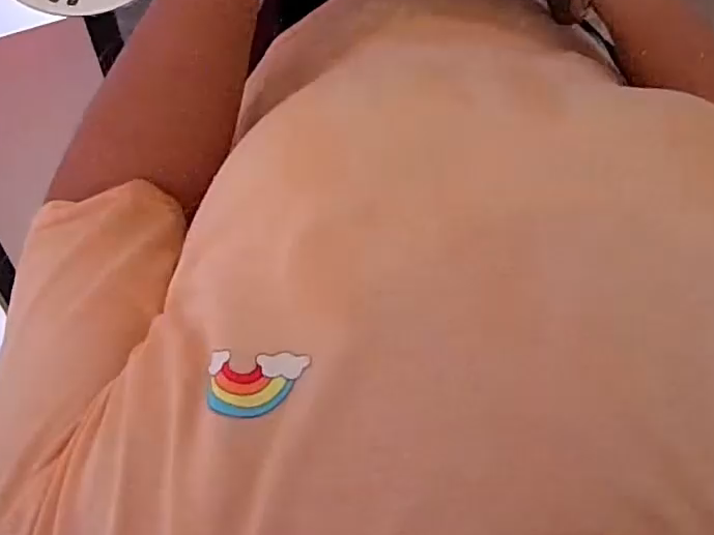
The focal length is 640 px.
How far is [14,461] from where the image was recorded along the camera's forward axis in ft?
0.658

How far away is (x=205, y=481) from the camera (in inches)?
7.20

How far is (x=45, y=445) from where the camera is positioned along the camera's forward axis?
0.201 metres

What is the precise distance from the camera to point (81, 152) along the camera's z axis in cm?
33.5

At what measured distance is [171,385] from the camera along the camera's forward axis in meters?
0.204

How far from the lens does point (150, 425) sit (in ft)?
0.640

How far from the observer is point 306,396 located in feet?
0.636

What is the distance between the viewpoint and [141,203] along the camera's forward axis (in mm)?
312
